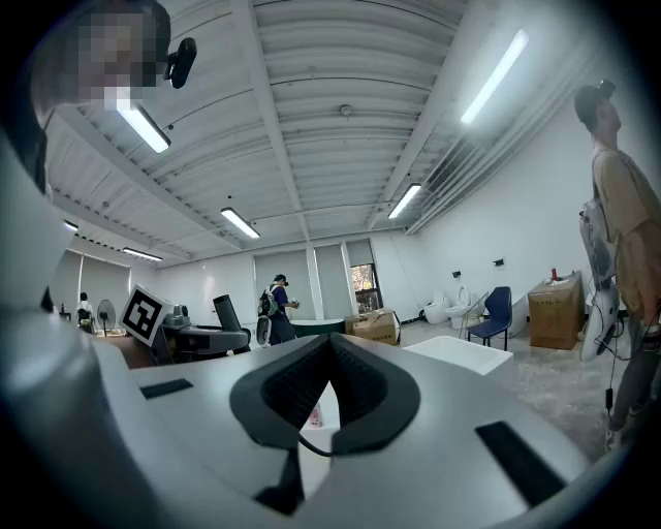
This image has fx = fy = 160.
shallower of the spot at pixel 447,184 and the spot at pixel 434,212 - The spot at pixel 447,184
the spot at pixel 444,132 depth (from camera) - 1.5 m
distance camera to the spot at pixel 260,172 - 1.8 m
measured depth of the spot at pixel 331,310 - 3.9 m
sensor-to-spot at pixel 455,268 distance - 3.0 m
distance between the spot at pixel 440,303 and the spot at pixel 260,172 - 4.2 m
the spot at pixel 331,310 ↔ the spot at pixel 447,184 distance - 3.7 m
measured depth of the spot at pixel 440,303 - 3.1 m
